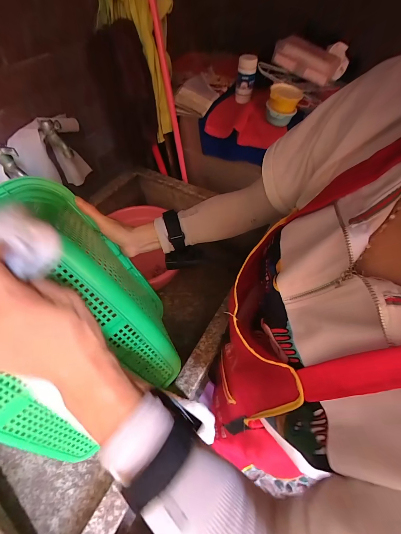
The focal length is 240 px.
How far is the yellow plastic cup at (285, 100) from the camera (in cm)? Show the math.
Edges: (268, 97), (303, 97)
True span ≈ 9.4 cm
Span in the image = 303 - 268 = 35 px
Depth = focal length · true span / span in the image = 240 · 9.4 / 35 = 64.5 cm
